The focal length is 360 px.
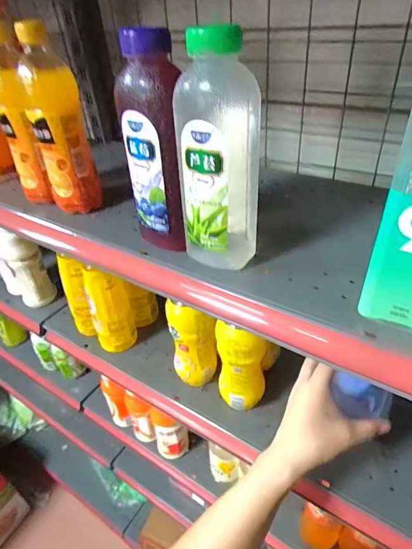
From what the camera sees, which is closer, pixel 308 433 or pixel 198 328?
pixel 308 433

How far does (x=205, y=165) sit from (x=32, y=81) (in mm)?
228

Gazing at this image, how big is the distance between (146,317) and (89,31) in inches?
19.97

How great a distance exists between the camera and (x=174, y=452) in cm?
75.4

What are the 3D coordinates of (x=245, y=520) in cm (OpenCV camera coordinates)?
(4.0, 24.8, 36.5)

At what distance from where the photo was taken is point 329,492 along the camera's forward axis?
44.9cm

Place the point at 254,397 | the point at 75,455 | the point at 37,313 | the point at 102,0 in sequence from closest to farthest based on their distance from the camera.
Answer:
the point at 254,397, the point at 102,0, the point at 37,313, the point at 75,455

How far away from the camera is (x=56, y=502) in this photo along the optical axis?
1.57m

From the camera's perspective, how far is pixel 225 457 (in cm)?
67.2

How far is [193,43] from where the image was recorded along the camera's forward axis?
0.27 meters

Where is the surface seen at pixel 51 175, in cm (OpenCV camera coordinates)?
(-19.3, -12.4, 45.2)

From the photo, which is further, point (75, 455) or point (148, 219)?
point (75, 455)

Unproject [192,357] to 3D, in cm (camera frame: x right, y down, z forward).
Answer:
(-2.0, 12.5, 54.2)

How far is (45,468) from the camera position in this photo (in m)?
1.68

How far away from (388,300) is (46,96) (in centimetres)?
39.9

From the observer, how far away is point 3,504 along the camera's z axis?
1.41 metres

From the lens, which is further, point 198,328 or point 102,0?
point 102,0

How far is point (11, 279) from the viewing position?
0.74 metres

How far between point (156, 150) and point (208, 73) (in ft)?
0.28

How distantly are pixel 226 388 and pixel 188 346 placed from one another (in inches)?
3.23

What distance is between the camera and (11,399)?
5.374 feet

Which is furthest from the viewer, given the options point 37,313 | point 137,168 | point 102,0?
point 37,313

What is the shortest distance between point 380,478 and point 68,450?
1.58 metres
